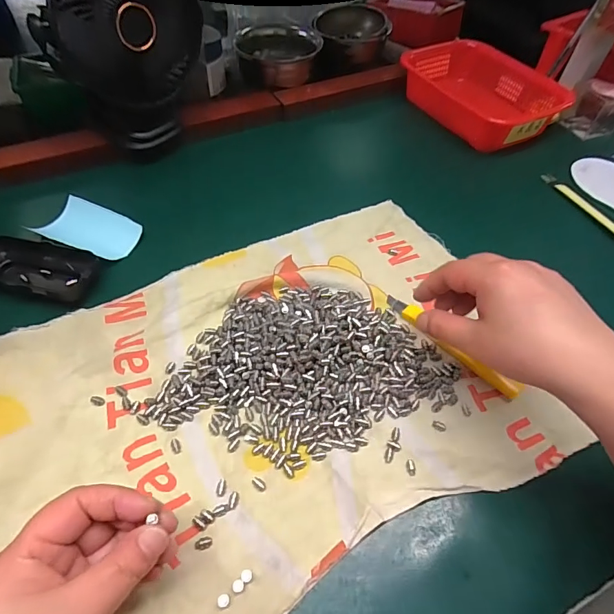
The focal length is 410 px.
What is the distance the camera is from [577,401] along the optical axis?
0.227m

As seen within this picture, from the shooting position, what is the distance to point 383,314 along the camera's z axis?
38.0 centimetres

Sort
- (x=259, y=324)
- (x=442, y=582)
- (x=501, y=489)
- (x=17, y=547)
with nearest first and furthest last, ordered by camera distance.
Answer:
(x=17, y=547)
(x=442, y=582)
(x=501, y=489)
(x=259, y=324)

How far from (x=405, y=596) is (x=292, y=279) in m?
0.258

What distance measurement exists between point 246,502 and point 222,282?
203 mm

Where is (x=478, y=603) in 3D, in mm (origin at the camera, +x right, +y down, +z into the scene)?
(103, 178, 249)

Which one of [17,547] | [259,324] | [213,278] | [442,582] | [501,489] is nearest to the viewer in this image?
[17,547]

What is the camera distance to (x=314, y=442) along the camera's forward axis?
304 millimetres

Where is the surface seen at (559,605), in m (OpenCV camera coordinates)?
(0.154, 0.182, 0.253)

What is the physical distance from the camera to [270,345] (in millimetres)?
334

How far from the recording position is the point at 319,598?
9.81 inches

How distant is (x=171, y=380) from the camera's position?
32.9cm

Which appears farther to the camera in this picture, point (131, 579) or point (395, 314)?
point (395, 314)

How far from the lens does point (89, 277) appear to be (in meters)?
0.369

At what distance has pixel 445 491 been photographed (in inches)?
11.25

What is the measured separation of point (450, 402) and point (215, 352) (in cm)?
19.4

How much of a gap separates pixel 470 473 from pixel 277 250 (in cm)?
26.6

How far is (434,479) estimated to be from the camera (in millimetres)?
291

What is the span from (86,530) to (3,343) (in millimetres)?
198

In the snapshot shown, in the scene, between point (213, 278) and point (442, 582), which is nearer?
point (442, 582)

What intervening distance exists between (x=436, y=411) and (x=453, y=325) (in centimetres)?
7.9

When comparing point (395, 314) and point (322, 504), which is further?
point (395, 314)

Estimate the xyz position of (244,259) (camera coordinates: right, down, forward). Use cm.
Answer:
(-6.3, -4.8, 42.0)
